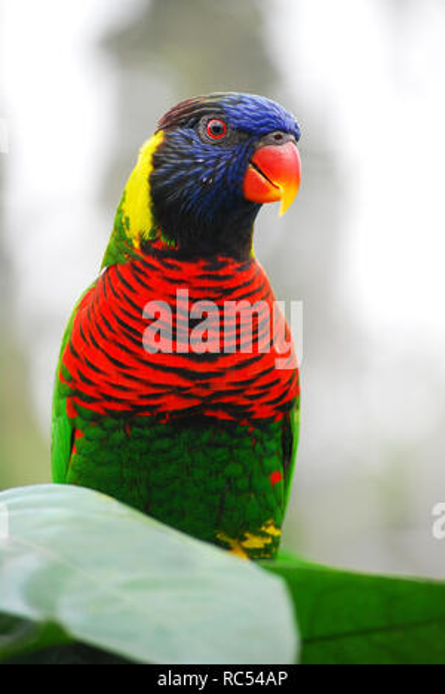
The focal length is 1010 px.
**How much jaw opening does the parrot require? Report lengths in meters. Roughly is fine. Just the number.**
0.07

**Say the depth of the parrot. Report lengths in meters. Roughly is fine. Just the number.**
0.32

